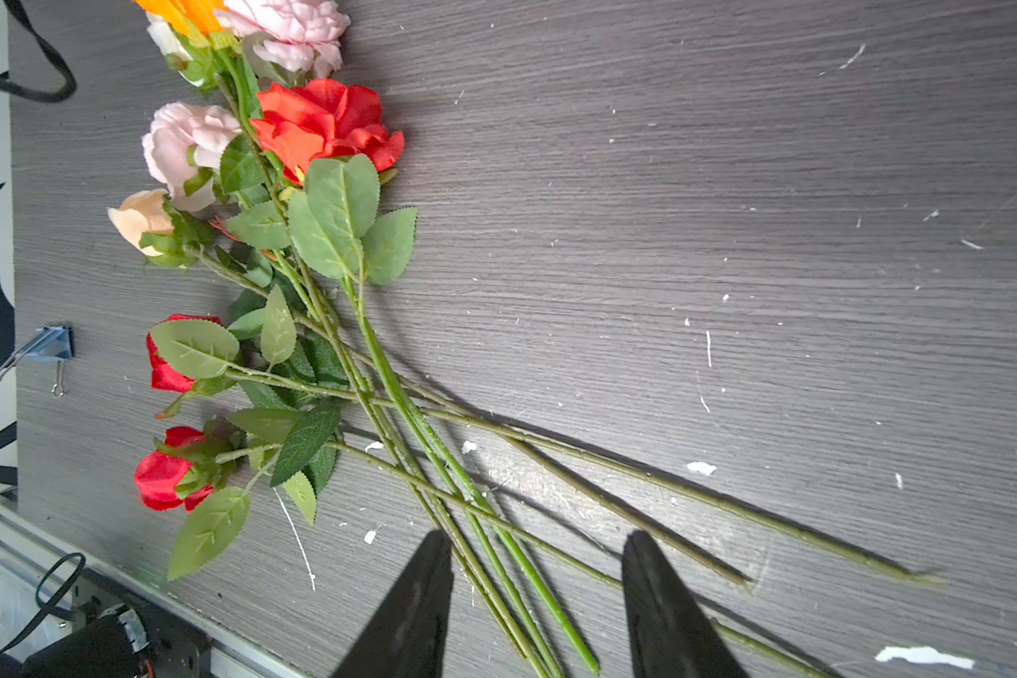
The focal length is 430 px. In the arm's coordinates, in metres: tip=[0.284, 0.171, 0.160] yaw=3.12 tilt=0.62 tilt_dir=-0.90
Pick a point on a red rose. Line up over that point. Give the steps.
Red rose: at (323, 117)
Going straight down, the gripper lands at: (655, 403)
Gap right in the image ~ -0.170 m
Gap up in the image ~ 0.147 m
Image right, in the arm's axes = (cos(yaw), sin(yaw)) = (cos(3.12), sin(3.12)) = (-1.000, 0.022)
Image up, in the arm's axes = (-sin(yaw), cos(yaw)) = (-0.022, -1.000)
Move = gap right * image right + gap up * image up = -0.170 * (-1.000, 0.022) + 0.147 * (-0.022, -1.000) = (0.167, -0.151) m
New position = tip + move = (0.284, 0.171) + (0.167, -0.151) = (0.451, 0.020) m
Distance to move = sqrt(0.167**2 + (-0.151)**2) = 0.225 m
Already lined up (within 0.02 m)? 0.225 >= 0.02, so no
